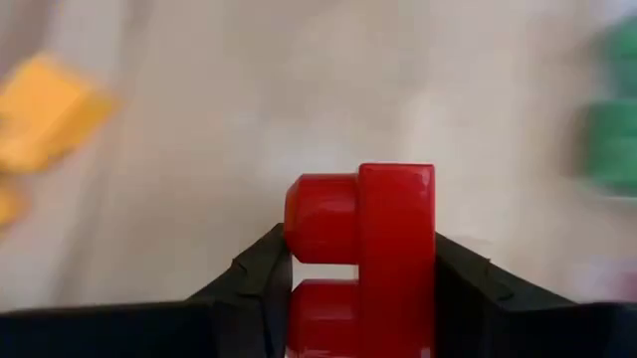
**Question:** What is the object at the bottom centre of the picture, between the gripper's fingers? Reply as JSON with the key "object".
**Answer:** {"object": "toy building block"}

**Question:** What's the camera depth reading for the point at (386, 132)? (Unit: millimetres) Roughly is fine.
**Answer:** 227 millimetres

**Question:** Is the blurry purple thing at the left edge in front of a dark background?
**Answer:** The blurry thing at the left edge is yellow-orange, not purple, and the surface behind it is pale.

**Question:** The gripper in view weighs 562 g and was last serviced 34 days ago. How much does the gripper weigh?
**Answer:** 562 g

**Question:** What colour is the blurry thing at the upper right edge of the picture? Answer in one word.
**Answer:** Green

